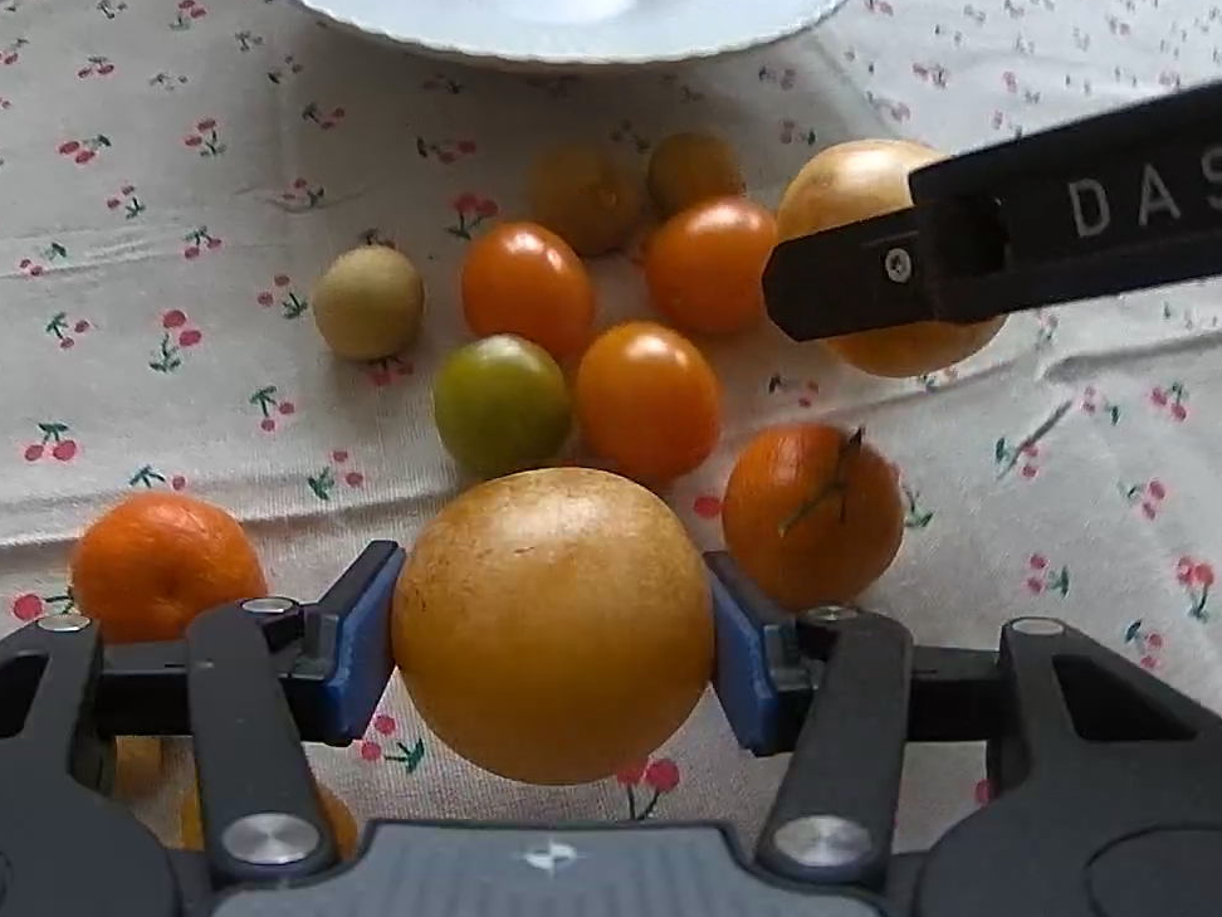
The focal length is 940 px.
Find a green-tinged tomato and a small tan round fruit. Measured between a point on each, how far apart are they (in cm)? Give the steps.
Green-tinged tomato: pixel (502, 401), depth: about 19.4 cm
Small tan round fruit: pixel (368, 302), depth: about 21.3 cm
Offset across the image: about 3.8 cm
Depth offset = 21.3 - 19.4 = 1.9 cm
Distance = sqrt(offset across the image^2 + depth offset^2) = sqrt(3.8^2 + 1.9^2) = 4.2 cm
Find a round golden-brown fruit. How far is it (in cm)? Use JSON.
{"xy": [553, 623], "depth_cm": 12.0}
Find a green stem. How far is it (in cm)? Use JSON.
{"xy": [840, 468], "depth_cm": 17.7}
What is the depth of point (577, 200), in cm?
24.0
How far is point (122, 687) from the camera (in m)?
0.089
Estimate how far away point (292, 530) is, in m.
0.194
